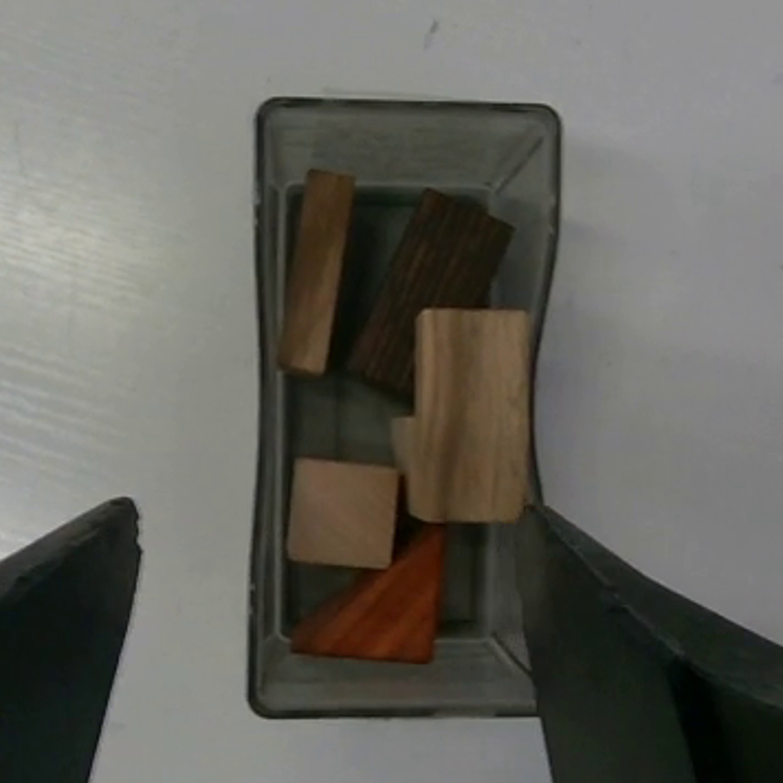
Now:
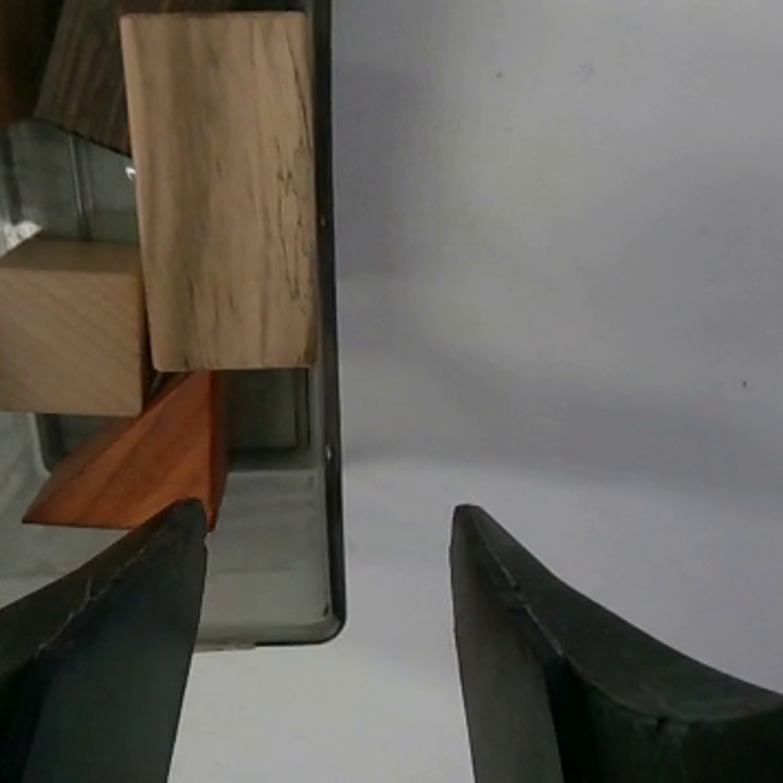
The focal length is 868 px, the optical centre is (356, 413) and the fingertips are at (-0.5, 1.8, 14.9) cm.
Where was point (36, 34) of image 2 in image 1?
[341, 325]
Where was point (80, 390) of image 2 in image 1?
[351, 546]
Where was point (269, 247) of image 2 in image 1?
[501, 442]
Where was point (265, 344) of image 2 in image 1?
[494, 503]
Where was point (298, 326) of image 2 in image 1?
[516, 493]
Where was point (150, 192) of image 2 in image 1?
[432, 407]
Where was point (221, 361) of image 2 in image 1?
[466, 515]
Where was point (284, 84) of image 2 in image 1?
[514, 348]
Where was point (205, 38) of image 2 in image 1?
[471, 321]
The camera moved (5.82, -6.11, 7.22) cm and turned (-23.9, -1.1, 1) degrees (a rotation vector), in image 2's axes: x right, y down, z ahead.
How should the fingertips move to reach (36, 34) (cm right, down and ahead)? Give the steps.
In image 1: (341, 325)
Lens distortion: small
Corrected for the turn = (341, 325) rotated by (23.9, 1.1, -1) degrees = (352, -82)
Shift in x = 352 - 36 = 316 px
Pixels from centre = 352 - 356 = -4 px
Depth = (focal length · move right - pixels from centre · move ahead) / shift = (868 · 5.82 - (-4) · 7.22) / 316 = (5051.76 - (-28.88)) / 316 = 5080.64 / 316 = 16.1 cm
Right of the camera = (x - centre x) · depth / focal length = (36 - 356) · 16.1 / 868 = -5.9 cm
Down from the camera = (y - centre y) · depth / focal length = (34 - 413) · 16.1 / 868 = -7.0 cm
From the fingertips = (right, down, depth) - fingertips = (-5.9, -7.0, 16.1) - (-0.5, 1.8, 14.9) = (-5.4, -8.8, 1.2) cm
Would closing now pinch that exact spot? no
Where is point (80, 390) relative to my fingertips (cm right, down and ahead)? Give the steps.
In image 1: (351, 546)
Lens distortion: small
Corrected for the turn = (351, 546) rotated by (23.9, 1.1, -1) degrees = (367, 177)
Shift in x = 367 - 80 = 287 px
Pixels from centre = 367 - 356 = 11 px
Depth = (focal length · move right - pixels from centre · move ahead) / shift = (868 · 5.82 - 11 · 7.22) / 287 = (5051.76 - 79.42) / 287 = 4972.34 / 287 = 17.3 cm
Right of the camera = (x - centre x) · depth / focal length = (80 - 356) · 17.3 / 868 = -5.5 cm
Down from the camera = (y - centre y) · depth / focal length = (390 - 413) · 17.3 / 868 = -0.5 cm
From the fingertips = (right, down, depth) - fingertips = (-5.5, -0.5, 17.3) - (-0.5, 1.8, 14.9) = (-5.0, -2.3, 2.4) cm
Would closing now pinch that exact spot? no
